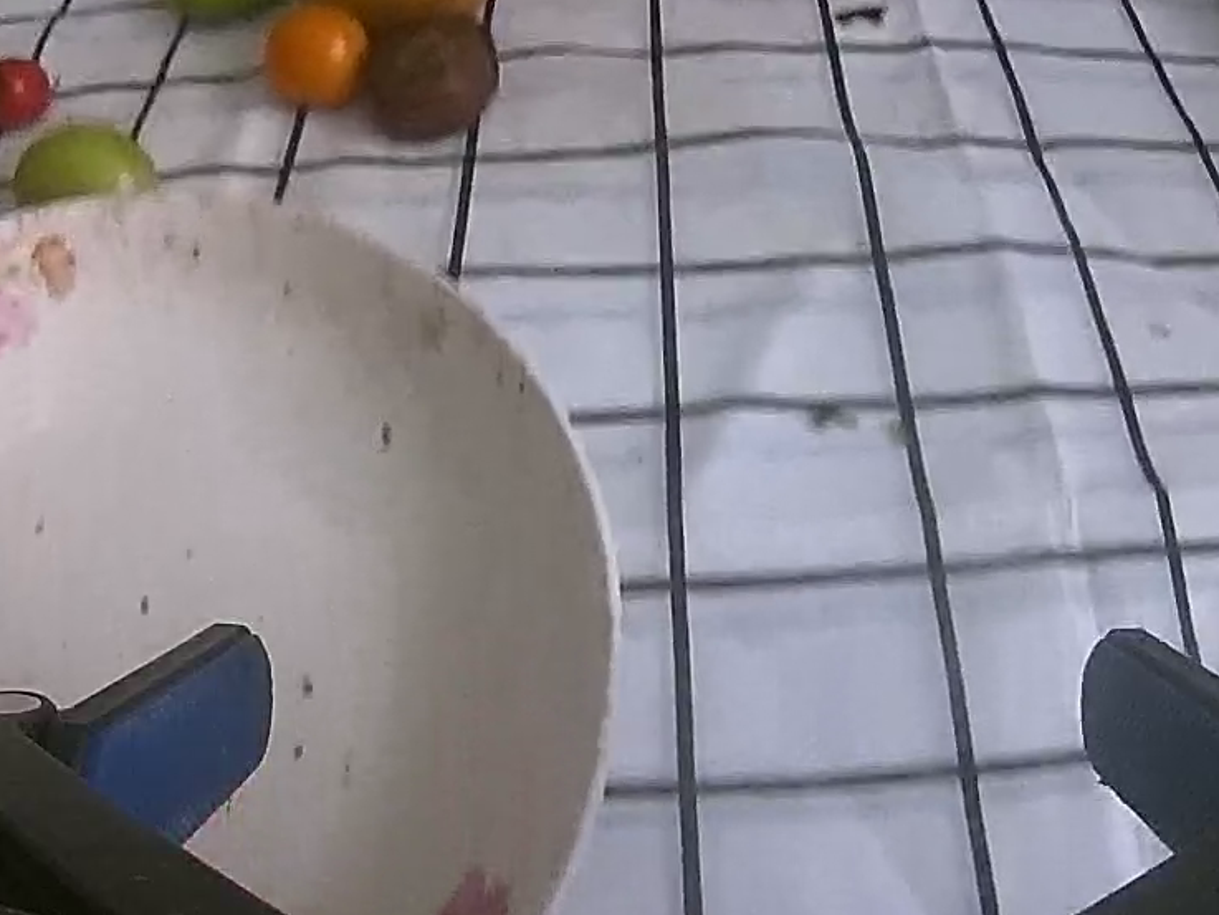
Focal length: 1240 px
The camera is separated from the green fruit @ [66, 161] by 0.265 m.
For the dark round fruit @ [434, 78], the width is 0.034 m.
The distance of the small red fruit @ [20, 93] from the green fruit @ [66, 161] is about 0.060 m.
